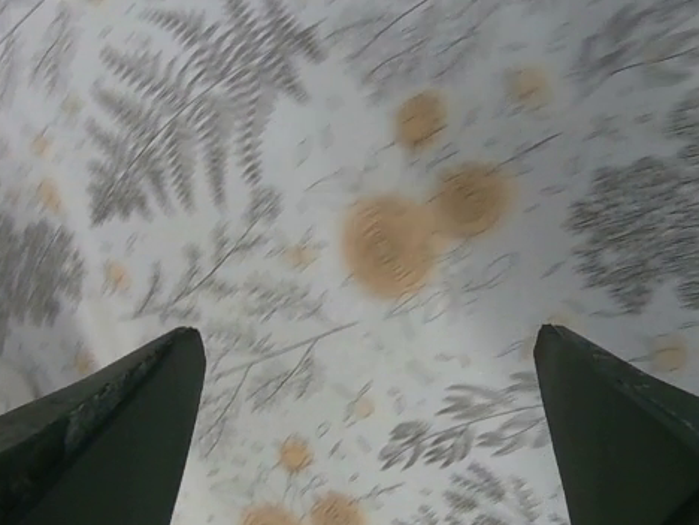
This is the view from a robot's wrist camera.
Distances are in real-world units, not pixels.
point [572, 41] / point [601, 156] distance: 0.04 metres.
closest to lens, point [601, 156] or point [584, 455]: Point [584, 455].
distance camera to point [96, 284]: 0.35 metres.
less depth (point [12, 186] vs point [572, 41]): Point [572, 41].
range to point [402, 444]: 0.30 metres.
depth to point [91, 507]: 0.09 metres.
estimated 3D distance, point [12, 186] to point [96, 284]: 0.07 metres.
3D distance between point [402, 444] and point [91, 507]: 0.22 metres.
